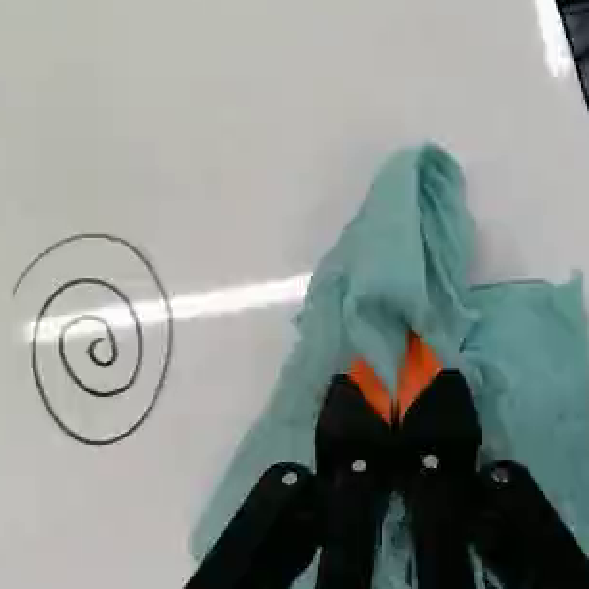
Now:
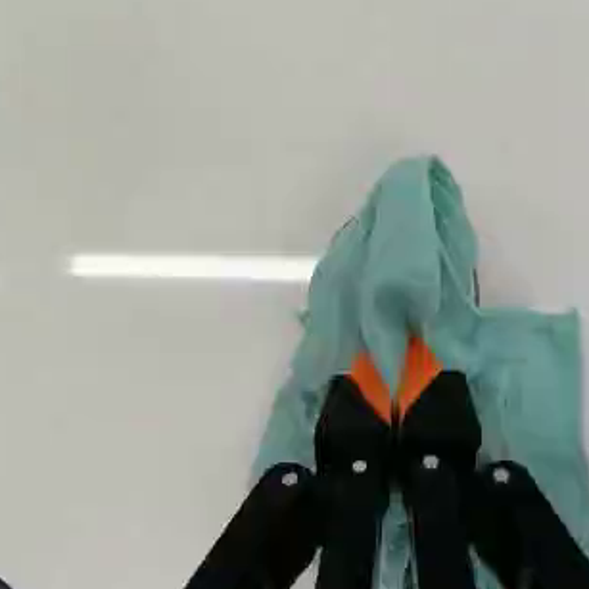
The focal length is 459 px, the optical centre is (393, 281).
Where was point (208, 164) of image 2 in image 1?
out of view
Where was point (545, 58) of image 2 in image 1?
[217, 59]
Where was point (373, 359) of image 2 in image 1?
moved
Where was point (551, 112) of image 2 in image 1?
[228, 114]
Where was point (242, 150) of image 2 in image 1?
out of view
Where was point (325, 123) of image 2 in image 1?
out of view
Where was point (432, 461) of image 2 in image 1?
on the gripper
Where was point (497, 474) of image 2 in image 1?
on the gripper
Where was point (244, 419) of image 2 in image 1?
out of view
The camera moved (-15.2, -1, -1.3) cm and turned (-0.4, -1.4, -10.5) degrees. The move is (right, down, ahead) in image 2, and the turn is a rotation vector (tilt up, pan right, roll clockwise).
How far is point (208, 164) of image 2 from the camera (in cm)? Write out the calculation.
In image 1: out of view, so can't triangulate
Estimated depth ≈ 25.0 cm
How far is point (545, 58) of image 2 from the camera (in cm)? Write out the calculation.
In image 1: (217, 59)
Lens distortion: small
Corrected for the turn = (217, 59) rotated by (0.4, 1.4, 10.5) degrees = (272, 30)
Parallax in x = 272 - 545 = -273 px
Pixels from centre = 272 - 393 = -121 px
Depth = (focal length * move right - pixels from centre * move ahead) / parallax = (459 * (-15.2) - (-121) * (-1.3)) / (-273) = (-6976.8 - 157.3) / (-273) = -7134.1 / (-273) = 26.1 cm
